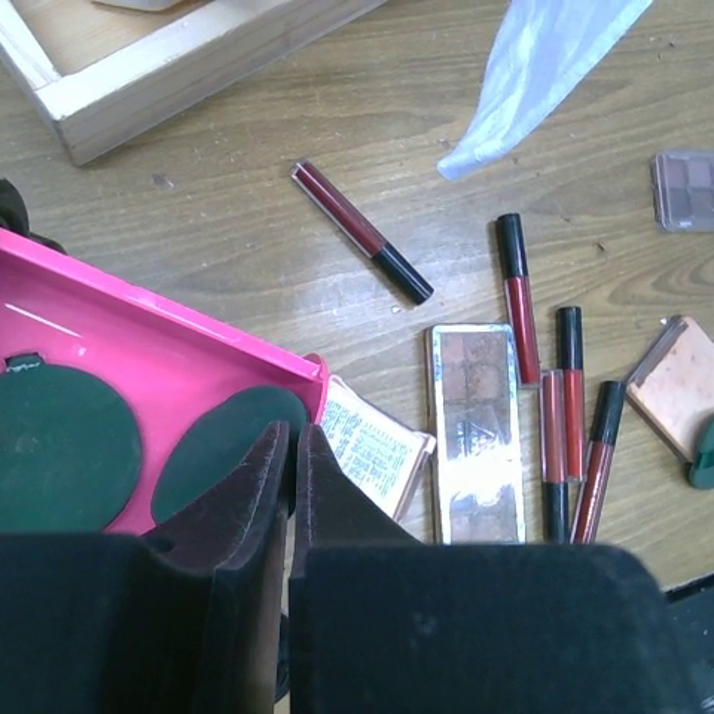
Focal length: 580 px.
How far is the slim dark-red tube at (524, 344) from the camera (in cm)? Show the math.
Actual size ≈ 6.3 cm
Endpoints: (516, 276), (530, 384)
Size in the image = √((530 - 516)² + (384 - 276)²) = 109 px
Depth = focal length · actual size / size in the image = 580 · 6.3 / 109 = 33.5 cm
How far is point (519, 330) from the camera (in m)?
0.340
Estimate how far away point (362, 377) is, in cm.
32.6
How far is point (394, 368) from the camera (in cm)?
33.0
